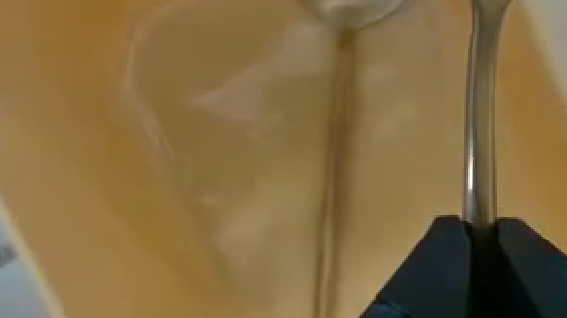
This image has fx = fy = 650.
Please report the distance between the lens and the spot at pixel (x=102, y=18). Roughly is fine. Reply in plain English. 213 mm.
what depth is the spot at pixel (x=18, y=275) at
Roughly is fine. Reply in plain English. Roughly 234 mm.
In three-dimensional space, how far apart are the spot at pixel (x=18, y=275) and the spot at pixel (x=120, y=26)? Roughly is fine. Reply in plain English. 88 mm or so.
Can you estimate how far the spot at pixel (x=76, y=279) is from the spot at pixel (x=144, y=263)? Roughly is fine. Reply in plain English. Best guess: 39 mm.
